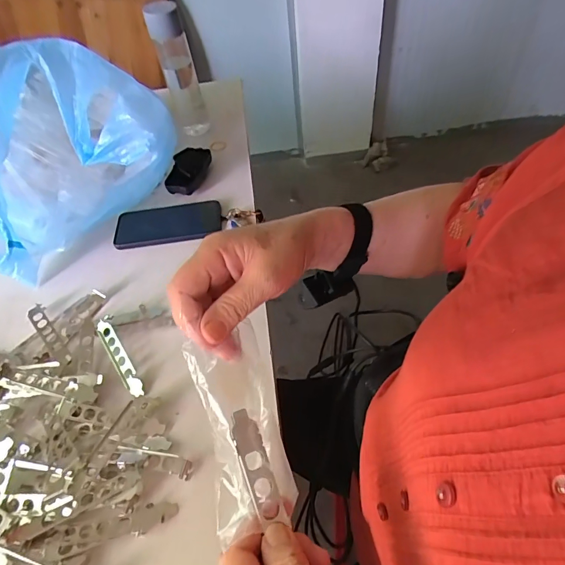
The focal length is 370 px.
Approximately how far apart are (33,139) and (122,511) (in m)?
0.592

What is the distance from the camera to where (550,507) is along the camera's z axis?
0.155 m

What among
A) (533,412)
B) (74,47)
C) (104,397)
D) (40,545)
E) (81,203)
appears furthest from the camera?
(81,203)

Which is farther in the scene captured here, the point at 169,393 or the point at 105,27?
the point at 105,27

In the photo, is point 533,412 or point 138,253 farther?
point 138,253

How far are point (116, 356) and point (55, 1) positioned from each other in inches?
51.66

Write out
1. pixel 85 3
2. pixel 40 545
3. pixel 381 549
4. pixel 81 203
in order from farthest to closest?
1. pixel 85 3
2. pixel 81 203
3. pixel 40 545
4. pixel 381 549

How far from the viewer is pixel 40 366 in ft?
1.522

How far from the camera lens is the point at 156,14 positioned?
61.5 cm

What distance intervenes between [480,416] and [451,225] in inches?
8.87

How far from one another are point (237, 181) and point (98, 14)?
1.027 m

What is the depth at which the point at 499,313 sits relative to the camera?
21.3 cm

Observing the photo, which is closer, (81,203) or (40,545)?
(40,545)

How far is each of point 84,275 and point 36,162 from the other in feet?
0.703

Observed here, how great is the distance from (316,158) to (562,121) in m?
1.179

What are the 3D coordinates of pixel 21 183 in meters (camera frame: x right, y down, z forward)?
(-0.405, -0.149, 0.627)

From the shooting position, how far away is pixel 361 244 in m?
0.360

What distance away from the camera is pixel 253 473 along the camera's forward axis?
24.6 cm

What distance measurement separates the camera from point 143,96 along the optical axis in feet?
1.906

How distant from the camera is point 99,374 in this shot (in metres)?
0.446

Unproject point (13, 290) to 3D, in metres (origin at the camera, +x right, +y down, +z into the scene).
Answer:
(-0.395, 0.017, 0.577)

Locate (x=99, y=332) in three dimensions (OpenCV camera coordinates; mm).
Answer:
(-230, 67, 482)

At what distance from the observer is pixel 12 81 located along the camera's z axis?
60.0cm
